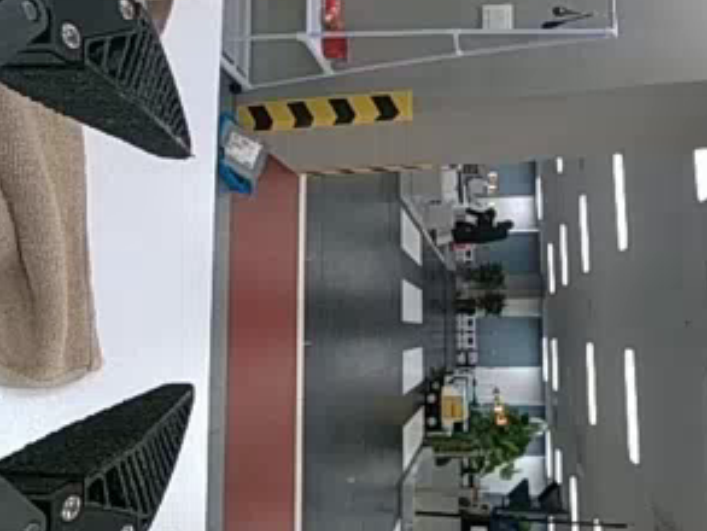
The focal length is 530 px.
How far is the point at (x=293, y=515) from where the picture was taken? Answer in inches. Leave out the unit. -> 116.3
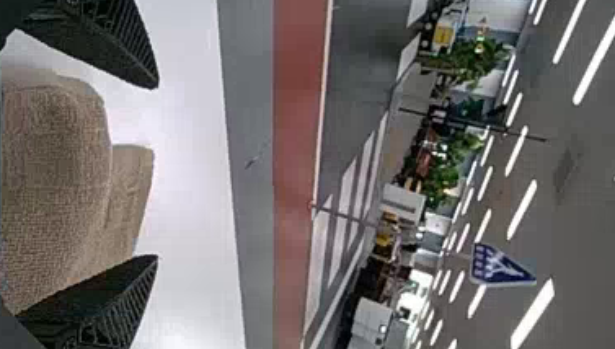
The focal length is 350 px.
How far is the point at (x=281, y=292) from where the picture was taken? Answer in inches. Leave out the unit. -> 139.3
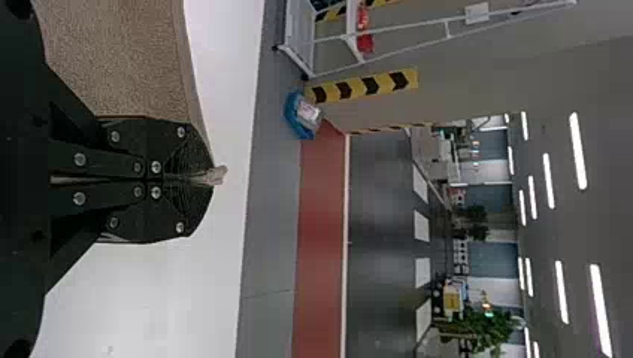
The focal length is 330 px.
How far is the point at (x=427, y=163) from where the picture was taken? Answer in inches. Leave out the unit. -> 308.2
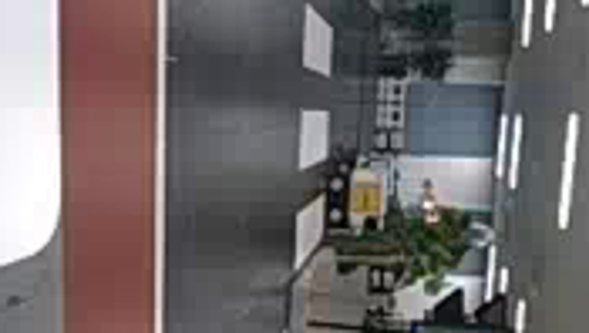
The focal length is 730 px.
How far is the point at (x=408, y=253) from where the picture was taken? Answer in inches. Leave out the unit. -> 358.8
